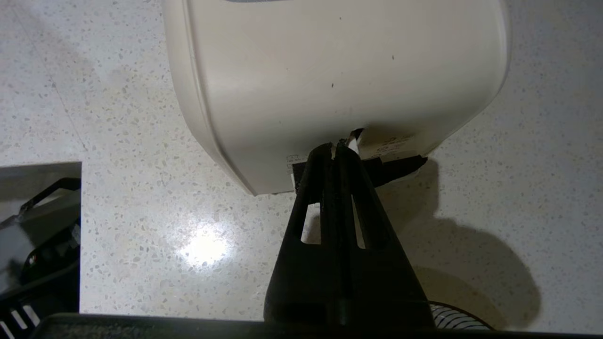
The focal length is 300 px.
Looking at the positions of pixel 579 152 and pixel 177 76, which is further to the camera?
pixel 579 152

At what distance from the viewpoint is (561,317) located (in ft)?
0.819

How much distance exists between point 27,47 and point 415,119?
1.080ft

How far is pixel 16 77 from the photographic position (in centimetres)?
25.7

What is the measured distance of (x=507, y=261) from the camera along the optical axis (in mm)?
254

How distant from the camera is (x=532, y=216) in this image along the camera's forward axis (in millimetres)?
260

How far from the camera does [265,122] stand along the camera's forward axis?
4.03 inches

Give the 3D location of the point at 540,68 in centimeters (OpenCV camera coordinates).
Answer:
(22.1, -9.6, 27.8)

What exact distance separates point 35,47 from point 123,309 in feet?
0.775

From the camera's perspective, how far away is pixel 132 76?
26.1 cm

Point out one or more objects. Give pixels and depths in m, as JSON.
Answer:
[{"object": "lever", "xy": [354, 137], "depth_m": 0.112}]

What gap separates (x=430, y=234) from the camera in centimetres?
25.4

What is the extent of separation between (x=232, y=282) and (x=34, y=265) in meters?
0.817

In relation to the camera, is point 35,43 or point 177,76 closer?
point 177,76

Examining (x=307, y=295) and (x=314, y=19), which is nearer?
(x=307, y=295)

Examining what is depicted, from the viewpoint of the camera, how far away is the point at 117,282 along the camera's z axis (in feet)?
0.782

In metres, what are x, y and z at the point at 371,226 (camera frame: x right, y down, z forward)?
(0.021, 0.016, 0.090)

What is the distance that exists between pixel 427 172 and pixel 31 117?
13.36 inches
